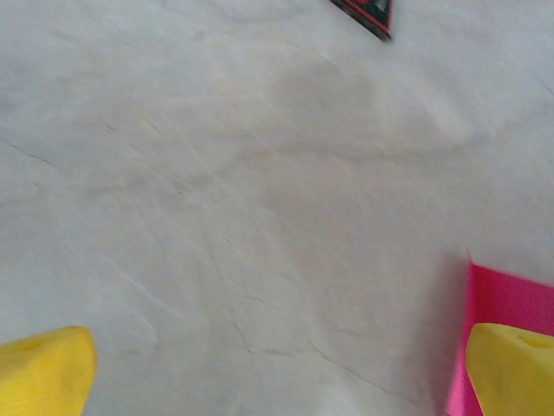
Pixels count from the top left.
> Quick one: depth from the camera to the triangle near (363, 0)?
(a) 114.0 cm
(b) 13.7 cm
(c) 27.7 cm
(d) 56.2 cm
c
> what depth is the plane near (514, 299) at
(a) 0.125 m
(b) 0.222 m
b
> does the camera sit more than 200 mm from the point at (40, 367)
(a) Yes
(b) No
b
